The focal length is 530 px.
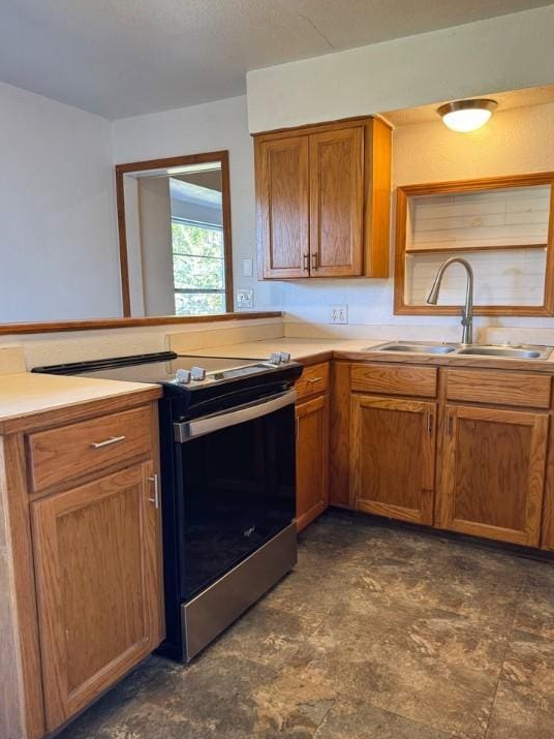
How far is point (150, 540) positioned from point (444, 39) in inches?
94.1

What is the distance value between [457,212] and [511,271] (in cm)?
42

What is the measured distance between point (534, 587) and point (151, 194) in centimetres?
344

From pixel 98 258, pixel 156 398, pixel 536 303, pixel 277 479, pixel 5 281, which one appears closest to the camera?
pixel 156 398

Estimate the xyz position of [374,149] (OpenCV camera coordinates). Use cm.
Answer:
(48, -108, 262)

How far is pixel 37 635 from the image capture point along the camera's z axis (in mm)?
1199

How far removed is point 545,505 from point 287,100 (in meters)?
2.28

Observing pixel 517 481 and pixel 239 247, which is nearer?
pixel 517 481

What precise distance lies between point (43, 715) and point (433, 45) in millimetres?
2818

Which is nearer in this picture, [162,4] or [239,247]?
[162,4]

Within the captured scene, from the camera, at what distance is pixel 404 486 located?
2.48 meters

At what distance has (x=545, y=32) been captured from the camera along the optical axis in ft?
7.16

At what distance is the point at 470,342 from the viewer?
2.67 m

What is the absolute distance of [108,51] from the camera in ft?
8.40

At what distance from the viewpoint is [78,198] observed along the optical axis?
3.48 meters

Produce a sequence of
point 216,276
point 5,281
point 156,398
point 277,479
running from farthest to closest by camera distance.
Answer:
1. point 216,276
2. point 5,281
3. point 277,479
4. point 156,398

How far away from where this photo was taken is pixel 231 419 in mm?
1687

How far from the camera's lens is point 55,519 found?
1.23 m

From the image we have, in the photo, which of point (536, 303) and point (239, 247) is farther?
point (239, 247)

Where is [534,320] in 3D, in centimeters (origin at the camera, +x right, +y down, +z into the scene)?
(127, -24, 262)

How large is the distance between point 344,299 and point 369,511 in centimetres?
120

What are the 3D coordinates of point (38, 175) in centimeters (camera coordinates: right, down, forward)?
(-144, -117, 324)

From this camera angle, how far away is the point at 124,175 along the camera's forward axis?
3.69 meters
